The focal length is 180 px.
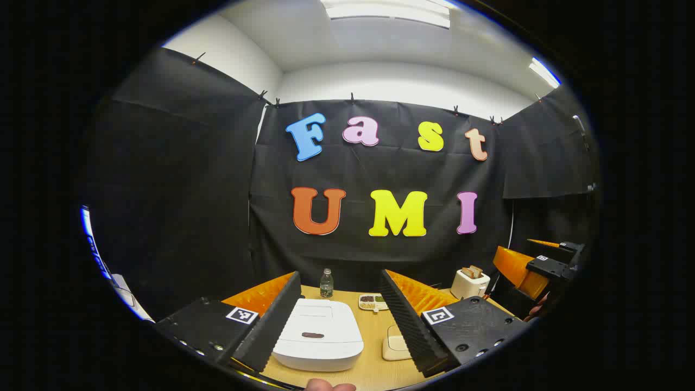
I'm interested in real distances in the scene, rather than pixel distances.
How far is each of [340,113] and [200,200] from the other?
0.992 metres

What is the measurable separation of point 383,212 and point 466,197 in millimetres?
540

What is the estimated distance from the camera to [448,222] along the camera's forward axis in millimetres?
893

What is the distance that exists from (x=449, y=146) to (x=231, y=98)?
55.61 inches

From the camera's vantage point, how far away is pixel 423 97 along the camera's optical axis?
1.157 meters

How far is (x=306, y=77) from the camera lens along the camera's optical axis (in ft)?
4.684

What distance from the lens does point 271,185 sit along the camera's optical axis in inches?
37.60

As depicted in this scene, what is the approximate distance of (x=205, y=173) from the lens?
62.3 cm

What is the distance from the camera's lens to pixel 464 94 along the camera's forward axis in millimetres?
1039

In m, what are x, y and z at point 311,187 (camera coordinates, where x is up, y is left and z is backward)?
(0.068, 0.201, -0.964)

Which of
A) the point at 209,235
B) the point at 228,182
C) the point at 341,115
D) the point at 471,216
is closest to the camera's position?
the point at 209,235

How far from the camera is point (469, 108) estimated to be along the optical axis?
3.319 ft

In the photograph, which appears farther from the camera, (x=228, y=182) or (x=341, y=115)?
(x=341, y=115)

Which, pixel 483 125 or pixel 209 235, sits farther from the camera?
pixel 483 125

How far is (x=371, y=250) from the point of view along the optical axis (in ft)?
2.974

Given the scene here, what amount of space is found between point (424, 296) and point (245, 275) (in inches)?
41.74

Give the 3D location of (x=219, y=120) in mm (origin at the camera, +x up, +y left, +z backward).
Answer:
(474, 686, -648)
